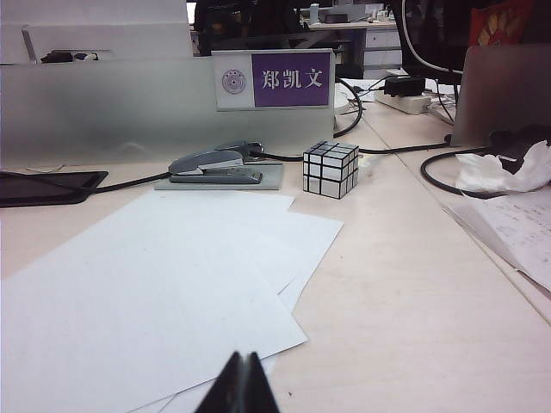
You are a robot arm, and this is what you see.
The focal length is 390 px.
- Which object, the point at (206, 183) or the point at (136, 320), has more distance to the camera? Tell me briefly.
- Probably the point at (206, 183).
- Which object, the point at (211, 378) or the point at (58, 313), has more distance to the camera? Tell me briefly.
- Probably the point at (58, 313).
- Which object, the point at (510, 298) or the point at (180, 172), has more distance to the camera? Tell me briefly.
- Probably the point at (180, 172).
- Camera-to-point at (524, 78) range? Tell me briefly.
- The depth is 62.2 cm.
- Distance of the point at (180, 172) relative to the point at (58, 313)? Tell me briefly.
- My estimate is 27.6 cm.
